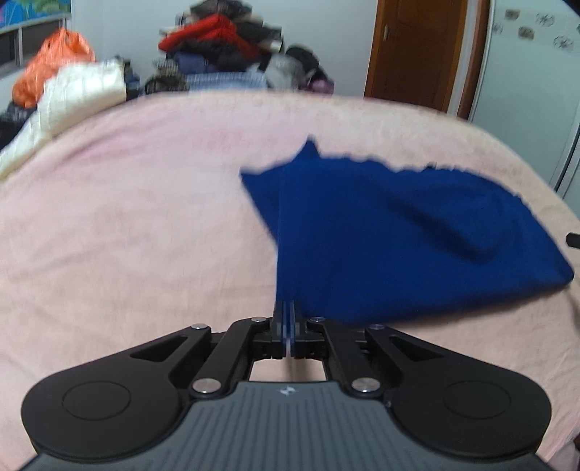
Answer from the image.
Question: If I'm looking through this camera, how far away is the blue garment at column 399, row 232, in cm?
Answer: Around 25.1 cm.

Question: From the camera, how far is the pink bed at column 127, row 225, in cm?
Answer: About 25.1 cm from the camera.

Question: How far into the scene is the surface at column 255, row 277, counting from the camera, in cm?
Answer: I'd say 22.1 cm.

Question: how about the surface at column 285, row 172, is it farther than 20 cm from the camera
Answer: Yes

